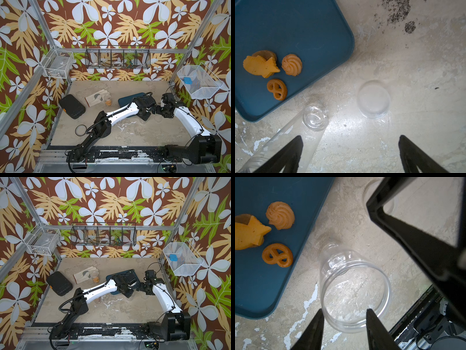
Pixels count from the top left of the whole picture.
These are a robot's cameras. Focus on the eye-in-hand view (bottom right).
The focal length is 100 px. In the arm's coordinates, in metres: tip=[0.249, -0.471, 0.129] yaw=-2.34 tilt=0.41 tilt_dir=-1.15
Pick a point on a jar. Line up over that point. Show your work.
Jar: at (355, 287)
Going straight down, the gripper lands at: (336, 279)
Offset right in the picture ≈ 0.038 m
Offset up in the picture ≈ -0.018 m
Picture right, in the arm's axes = (cos(yaw), sin(yaw)) = (cos(-2.34), sin(-2.34)) = (-0.696, -0.718)
Picture up, in the arm's axes = (-sin(yaw), cos(yaw)) = (0.718, -0.696)
Move = offset right * picture right + offset up * picture up = 0.038 * (-0.696, -0.718) + (-0.018) * (0.718, -0.696) = (-0.039, -0.015) m
Goal = tip + move = (0.249, -0.471) + (-0.039, -0.015) = (0.210, -0.486) m
Distance to move = sqrt((-0.039)^2 + (-0.015)^2) = 0.042 m
Lined up before the move (within 0.02 m)? 0.042 >= 0.02, so no
